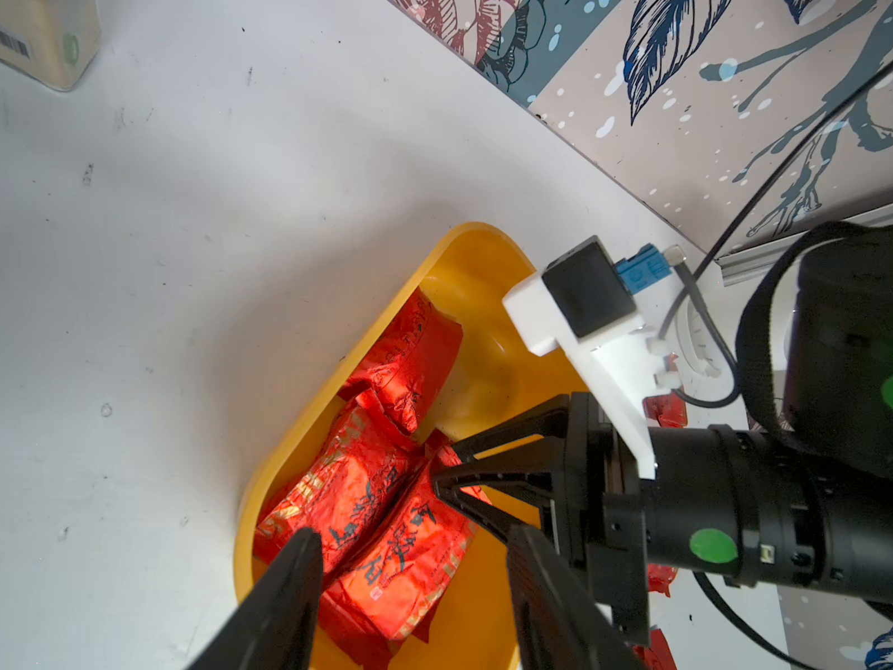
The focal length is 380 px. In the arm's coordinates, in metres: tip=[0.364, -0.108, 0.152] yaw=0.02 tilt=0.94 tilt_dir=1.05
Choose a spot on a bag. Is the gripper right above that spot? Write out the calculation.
Bag: pixel (404, 368)
Spot straight below the gripper: (289, 498)
Error right in the picture: about 0.063 m
Error up in the picture: about 0.066 m
Picture right, in the arm's axes = (cos(yaw), sin(yaw)) = (cos(0.02), sin(0.02)) = (1.000, 0.020)
Picture up, in the arm's axes = (-sin(yaw), cos(yaw)) = (-0.020, 1.000)
Move = error right * picture right + error up * picture up = 0.063 * (1.000, 0.020) + 0.066 * (-0.020, 1.000) = (0.062, 0.067) m
New position = tip + move = (0.364, -0.108) + (0.062, 0.067) = (0.426, -0.041) m
Distance to move = sqrt(0.062^2 + 0.067^2) = 0.091 m
Lined up (within 0.02 m)? 0.091 >= 0.02, so no
